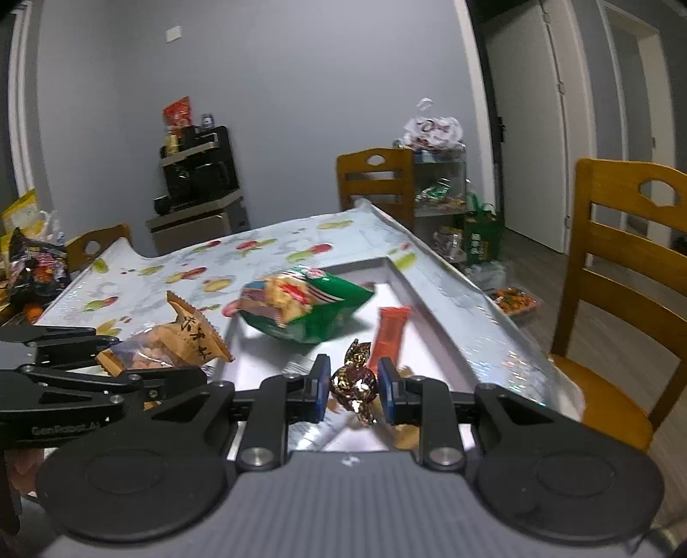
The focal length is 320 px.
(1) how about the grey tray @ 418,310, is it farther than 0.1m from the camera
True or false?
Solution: True.
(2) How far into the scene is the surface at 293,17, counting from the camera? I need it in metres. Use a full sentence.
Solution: From the lens, the surface at 293,17 is about 1.210m away.
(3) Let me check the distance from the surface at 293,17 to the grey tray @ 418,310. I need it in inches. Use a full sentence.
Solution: The actual distance between the surface at 293,17 and the grey tray @ 418,310 is close to 68.3in.
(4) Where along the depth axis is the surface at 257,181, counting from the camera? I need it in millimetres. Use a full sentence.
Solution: The camera sees the surface at 257,181 at a depth of 1575mm.
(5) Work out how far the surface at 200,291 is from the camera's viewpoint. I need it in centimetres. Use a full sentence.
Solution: In this image, the depth of the surface at 200,291 is roughly 53.5cm.
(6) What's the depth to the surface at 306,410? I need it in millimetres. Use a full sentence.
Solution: Measured from the camera, the surface at 306,410 is 91mm away.
